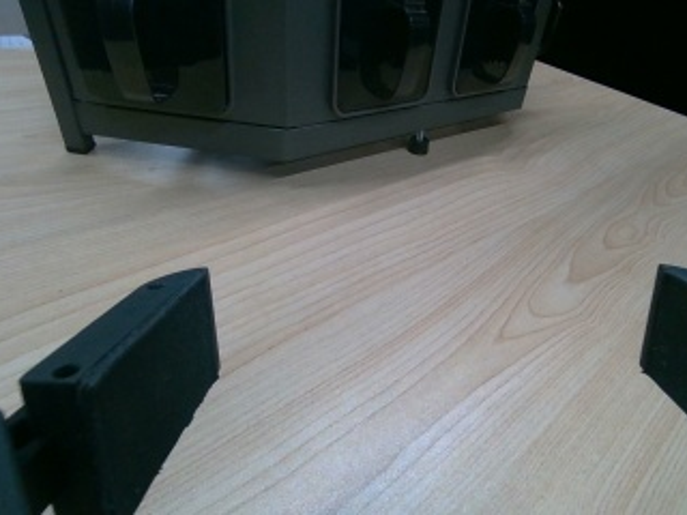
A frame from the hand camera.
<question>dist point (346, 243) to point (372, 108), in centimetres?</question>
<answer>10.0 centimetres</answer>
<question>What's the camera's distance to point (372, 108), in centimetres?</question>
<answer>30.7 centimetres</answer>
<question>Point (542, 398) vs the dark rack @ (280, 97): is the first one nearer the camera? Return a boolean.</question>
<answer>true</answer>
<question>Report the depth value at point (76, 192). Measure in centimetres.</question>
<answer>28.0 centimetres</answer>
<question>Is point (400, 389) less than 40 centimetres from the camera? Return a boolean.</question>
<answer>true</answer>
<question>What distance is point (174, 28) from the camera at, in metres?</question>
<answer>0.246 metres</answer>
